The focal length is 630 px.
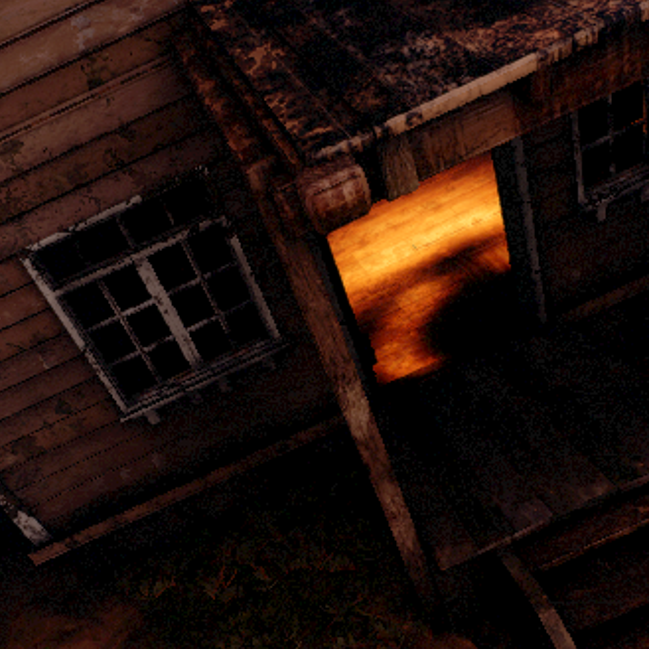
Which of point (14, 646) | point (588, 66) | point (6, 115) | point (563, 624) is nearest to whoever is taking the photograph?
point (588, 66)

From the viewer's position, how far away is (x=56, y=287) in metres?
4.50

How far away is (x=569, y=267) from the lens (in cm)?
562

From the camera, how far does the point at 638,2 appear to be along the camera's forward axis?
244 cm

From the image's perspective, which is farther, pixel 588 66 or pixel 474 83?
pixel 588 66

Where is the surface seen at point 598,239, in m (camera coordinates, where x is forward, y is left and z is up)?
(5.58, -2.27, 0.65)

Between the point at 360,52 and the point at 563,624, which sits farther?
the point at 563,624

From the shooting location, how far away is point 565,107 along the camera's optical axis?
2729 mm

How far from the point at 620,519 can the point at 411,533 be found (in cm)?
134

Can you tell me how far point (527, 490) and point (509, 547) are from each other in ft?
1.42

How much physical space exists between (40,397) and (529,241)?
4.04 metres

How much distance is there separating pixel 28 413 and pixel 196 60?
289 centimetres

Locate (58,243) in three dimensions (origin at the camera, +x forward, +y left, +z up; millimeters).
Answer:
(4551, 1923, 548)

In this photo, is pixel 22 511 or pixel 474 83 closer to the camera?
pixel 474 83

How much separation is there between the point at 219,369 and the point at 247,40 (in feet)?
8.28

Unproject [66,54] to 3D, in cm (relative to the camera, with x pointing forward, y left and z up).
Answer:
(397, 156, 158)

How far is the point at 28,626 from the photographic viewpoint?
18.1ft

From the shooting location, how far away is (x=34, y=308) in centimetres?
449

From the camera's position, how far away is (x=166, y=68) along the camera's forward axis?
4.15 meters

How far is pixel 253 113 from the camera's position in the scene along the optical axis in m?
2.90

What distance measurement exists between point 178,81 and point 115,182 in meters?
0.76

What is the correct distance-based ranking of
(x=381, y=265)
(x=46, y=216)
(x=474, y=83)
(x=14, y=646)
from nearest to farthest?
(x=474, y=83) < (x=46, y=216) < (x=14, y=646) < (x=381, y=265)

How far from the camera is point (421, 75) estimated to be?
2504 mm
